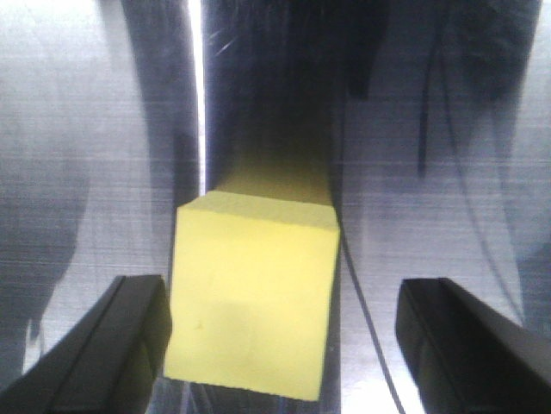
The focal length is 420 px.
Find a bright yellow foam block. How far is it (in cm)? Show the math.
Position in the image: (253, 271)
Edge pixels: (171, 284), (329, 303)
Size in pixels = √((329 - 171)² + (303 - 284)²) = 159 px
Real size ≈ 5.4 cm
Depth = focal length × real size / size in pixels = 420 × 5.4 / 159 = 14.3 cm
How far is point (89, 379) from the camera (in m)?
0.075
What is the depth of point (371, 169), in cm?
19.4
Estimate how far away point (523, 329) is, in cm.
8.4
